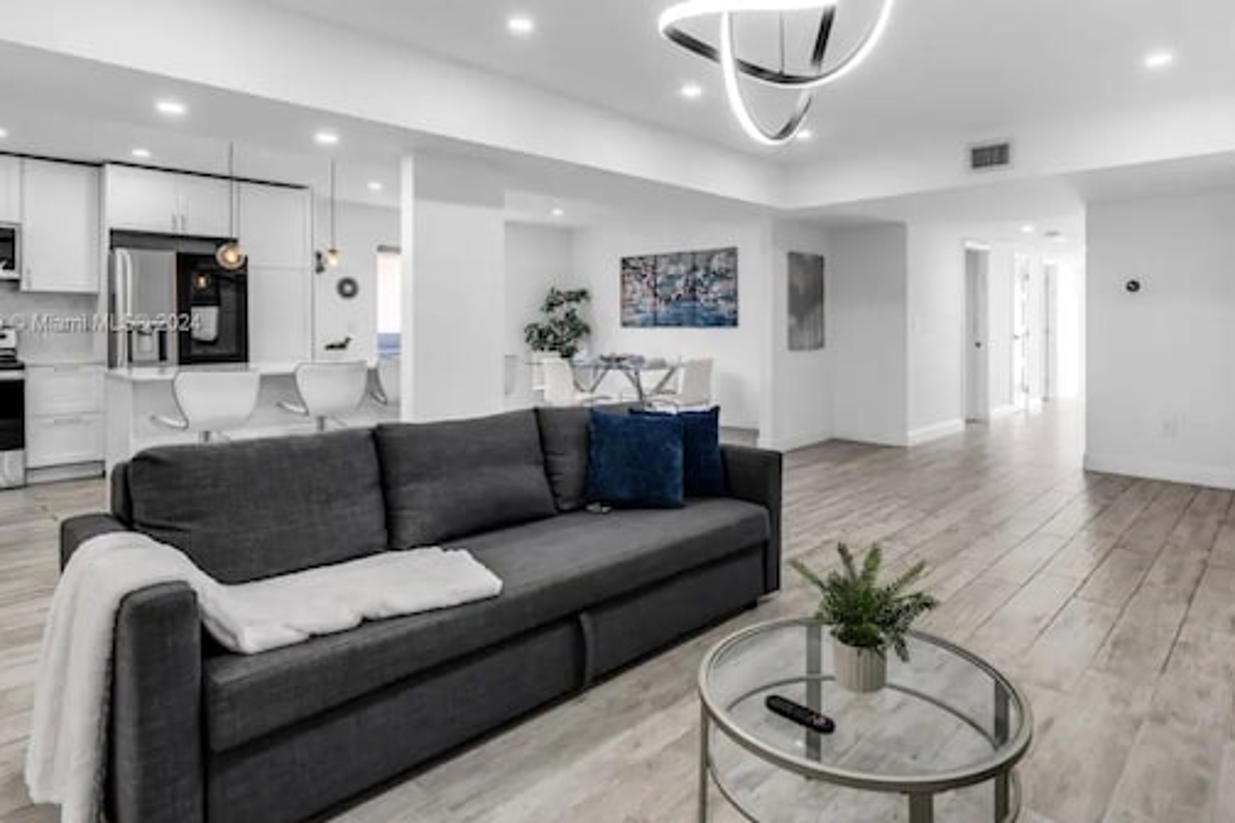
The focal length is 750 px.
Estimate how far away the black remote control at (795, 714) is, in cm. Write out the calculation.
Edge pixels: (764, 697), (834, 730)
Real size across the line of sight: about 17.6 cm
Apparent size = sqrt((834 - 764)^2 + (730 - 697)^2) = 77 px
Distance from the camera = focal length * real size / apparent size = 750 * 17.6 / 77 = 171.4 cm
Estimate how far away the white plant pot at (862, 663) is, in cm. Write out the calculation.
Edge pixels: (833, 666), (887, 666)
Real size across the line of sight: about 12.8 cm
Apparent size = 887 - 833 = 54 px
Distance from the camera = focal length * real size / apparent size = 750 * 12.8 / 54 = 177.8 cm
